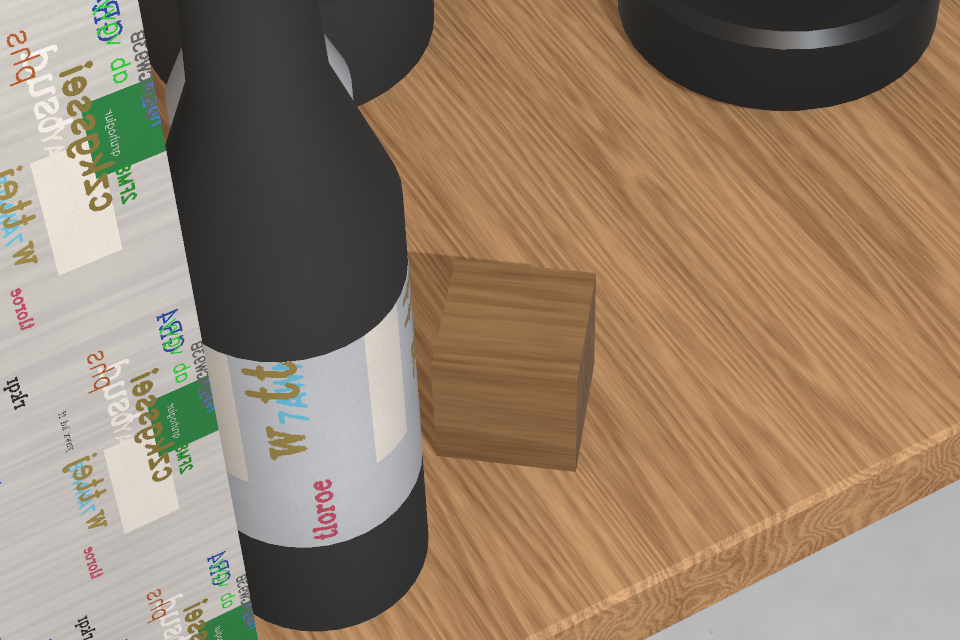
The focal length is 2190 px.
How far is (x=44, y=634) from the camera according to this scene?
489mm

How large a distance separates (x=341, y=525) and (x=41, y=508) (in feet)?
0.392

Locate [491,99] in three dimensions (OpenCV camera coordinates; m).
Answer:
(0.004, -0.074, 0.735)

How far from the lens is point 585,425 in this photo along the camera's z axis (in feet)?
2.111

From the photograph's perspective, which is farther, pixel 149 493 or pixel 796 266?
pixel 796 266

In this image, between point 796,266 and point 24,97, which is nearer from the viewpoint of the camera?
point 24,97

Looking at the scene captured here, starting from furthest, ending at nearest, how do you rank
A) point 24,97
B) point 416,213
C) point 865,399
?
1. point 416,213
2. point 865,399
3. point 24,97

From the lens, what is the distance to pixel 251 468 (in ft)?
1.792

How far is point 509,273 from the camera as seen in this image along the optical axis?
628mm

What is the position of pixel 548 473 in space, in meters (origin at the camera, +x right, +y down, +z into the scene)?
(0.020, 0.044, 0.632)

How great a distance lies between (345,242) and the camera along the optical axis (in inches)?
19.48

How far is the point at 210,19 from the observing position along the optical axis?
1.490 ft

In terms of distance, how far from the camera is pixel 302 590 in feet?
1.916

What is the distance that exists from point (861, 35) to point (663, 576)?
20.1 cm

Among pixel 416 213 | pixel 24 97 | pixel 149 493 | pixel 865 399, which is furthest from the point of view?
pixel 416 213

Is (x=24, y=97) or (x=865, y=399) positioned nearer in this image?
(x=24, y=97)

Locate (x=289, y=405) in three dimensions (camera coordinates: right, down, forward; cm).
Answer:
(-4.6, 2.0, 52.4)

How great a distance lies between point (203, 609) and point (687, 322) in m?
0.211

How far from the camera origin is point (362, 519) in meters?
0.566

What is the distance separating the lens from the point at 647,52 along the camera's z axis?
736mm

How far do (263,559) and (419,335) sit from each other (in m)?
0.114

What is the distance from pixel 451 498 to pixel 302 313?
141 mm

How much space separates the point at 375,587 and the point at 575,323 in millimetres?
93
